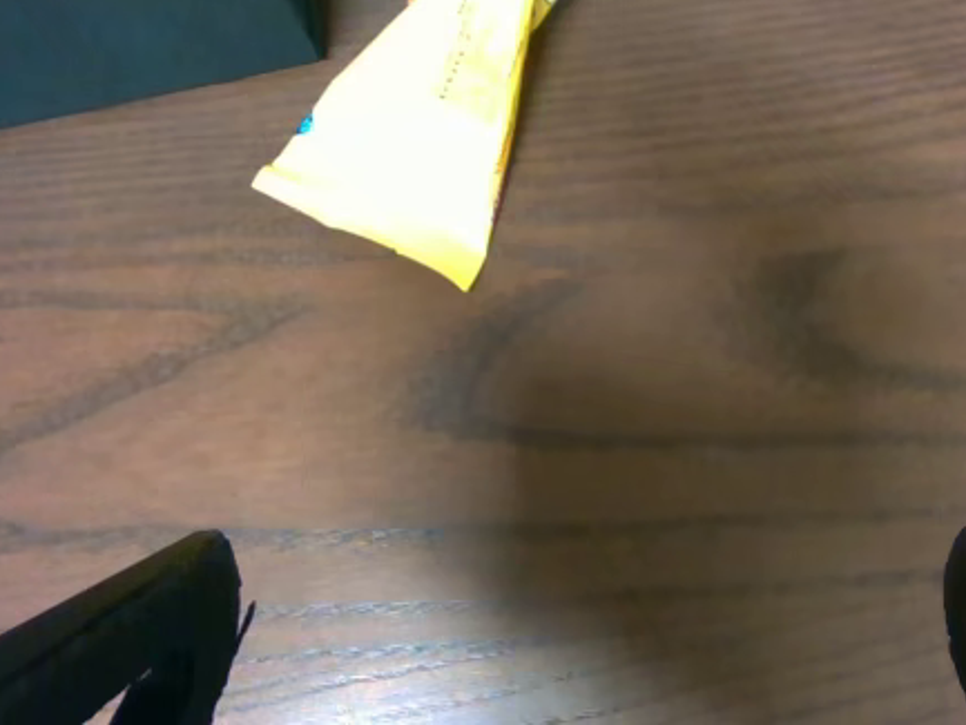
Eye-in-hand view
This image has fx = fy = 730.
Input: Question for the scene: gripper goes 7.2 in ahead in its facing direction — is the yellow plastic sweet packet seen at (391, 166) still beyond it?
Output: No.
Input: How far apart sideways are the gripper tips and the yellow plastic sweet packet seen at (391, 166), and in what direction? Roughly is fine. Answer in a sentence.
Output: The side offset from the fingertips to the yellow plastic sweet packet seen at (391, 166) works out to 5 cm left.
